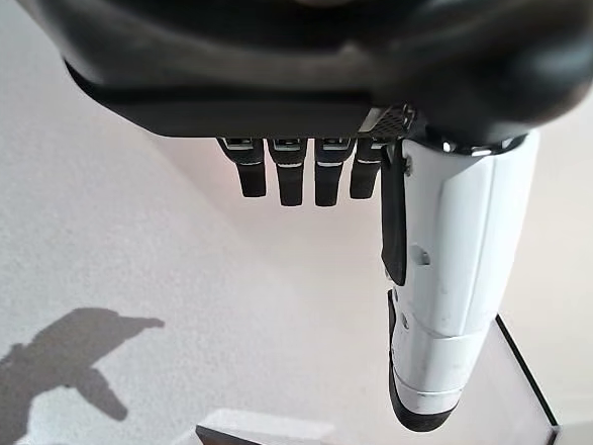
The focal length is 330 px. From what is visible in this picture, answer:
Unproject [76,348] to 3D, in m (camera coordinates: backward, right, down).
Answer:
(-0.477, -0.310, 0.178)

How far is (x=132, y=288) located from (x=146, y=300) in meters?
0.031

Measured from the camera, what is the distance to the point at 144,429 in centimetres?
48.0

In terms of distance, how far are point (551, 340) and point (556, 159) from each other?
0.760m

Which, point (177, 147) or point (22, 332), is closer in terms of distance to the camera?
point (22, 332)

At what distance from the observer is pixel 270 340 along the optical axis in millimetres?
676

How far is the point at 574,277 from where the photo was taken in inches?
46.06

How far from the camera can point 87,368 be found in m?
0.473

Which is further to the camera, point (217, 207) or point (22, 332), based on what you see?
point (217, 207)

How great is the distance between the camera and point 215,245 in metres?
0.708

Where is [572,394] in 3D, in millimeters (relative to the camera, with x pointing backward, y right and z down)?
(-1313, 1162, 726)

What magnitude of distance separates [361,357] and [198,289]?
1.449 feet

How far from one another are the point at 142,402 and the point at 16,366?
0.165 metres

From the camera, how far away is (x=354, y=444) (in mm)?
675

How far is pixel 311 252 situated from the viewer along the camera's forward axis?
2.908 feet

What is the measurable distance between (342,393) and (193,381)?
0.342m

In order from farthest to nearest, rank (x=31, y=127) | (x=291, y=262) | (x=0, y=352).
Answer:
1. (x=291, y=262)
2. (x=31, y=127)
3. (x=0, y=352)

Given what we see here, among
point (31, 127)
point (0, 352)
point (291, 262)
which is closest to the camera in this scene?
point (0, 352)

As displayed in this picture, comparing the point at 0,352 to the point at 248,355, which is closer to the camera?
the point at 0,352

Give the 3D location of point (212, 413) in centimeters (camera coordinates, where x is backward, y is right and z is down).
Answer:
(-54.5, -13.7, 31.3)

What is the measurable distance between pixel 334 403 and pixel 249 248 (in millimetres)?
383

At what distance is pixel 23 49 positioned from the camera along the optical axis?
0.658m

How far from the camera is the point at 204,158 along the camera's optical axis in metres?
0.806
